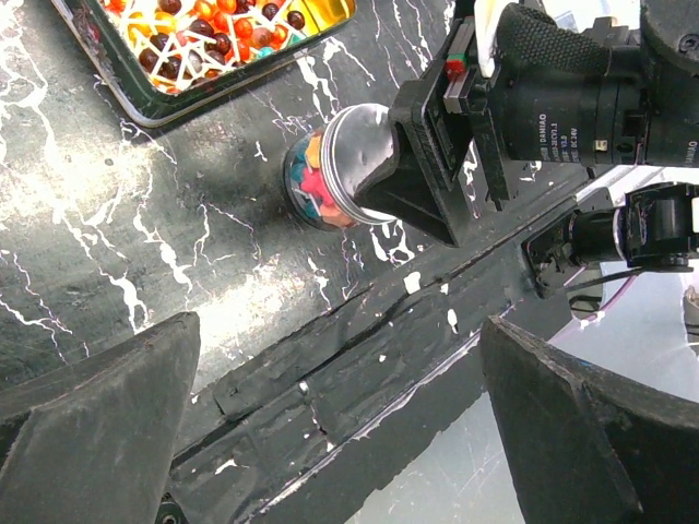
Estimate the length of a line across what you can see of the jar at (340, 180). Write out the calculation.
Actual span: about 7.7 cm
Edge pixels: (334, 118), (346, 227)
Apparent span = sqrt((346 - 334)^2 + (227 - 118)^2) = 110 px
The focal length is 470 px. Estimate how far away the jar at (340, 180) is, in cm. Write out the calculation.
Distance = focal length * actual span / apparent span = 470 * 7.7 / 110 = 32.9 cm
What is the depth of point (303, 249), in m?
0.364
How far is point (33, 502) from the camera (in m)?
0.071
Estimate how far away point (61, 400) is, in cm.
7.9
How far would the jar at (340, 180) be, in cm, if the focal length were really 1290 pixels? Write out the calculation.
Distance = focal length * actual span / apparent span = 1290 * 7.7 / 110 = 90.3 cm
